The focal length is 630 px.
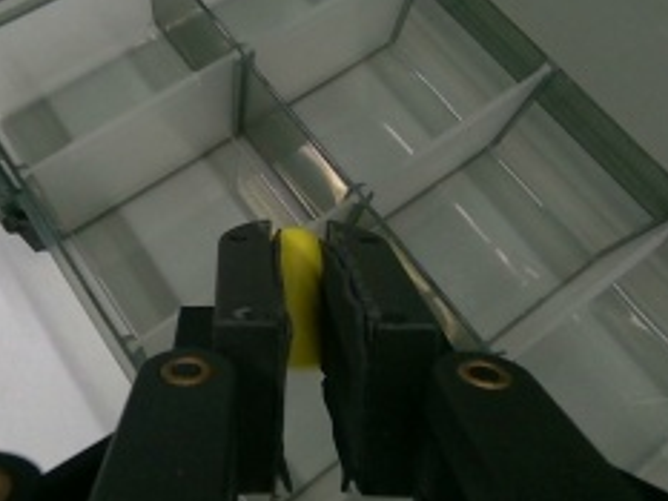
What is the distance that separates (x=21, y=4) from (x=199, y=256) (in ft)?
0.275

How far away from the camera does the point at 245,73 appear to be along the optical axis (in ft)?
0.516

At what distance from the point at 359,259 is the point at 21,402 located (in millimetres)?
120

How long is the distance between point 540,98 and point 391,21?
0.174 ft

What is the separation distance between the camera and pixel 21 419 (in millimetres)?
156

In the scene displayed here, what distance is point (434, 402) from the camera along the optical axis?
0.067 meters

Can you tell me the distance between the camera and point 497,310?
188mm

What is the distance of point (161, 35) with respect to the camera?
0.197 m

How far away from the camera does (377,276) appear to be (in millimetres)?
80

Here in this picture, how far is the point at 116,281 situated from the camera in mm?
172

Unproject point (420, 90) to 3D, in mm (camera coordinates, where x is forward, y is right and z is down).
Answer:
(208, 27, -53)

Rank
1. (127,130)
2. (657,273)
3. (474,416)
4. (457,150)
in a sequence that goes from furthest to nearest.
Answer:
(657,273), (457,150), (127,130), (474,416)

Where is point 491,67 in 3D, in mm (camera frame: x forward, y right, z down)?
(213, 51, -61)

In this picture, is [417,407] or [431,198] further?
[431,198]

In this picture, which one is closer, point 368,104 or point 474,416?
point 474,416

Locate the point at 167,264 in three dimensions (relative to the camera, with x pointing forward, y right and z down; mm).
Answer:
(176, -48, 4)

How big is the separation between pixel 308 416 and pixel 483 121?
9.0 centimetres

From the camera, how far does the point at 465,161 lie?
202 mm

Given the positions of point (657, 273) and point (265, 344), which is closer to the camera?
point (265, 344)

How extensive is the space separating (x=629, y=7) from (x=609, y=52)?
0.074 ft

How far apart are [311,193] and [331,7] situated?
5.0 cm

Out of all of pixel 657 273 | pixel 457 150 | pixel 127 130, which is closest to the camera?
pixel 127 130

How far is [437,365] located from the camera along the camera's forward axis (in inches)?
2.72
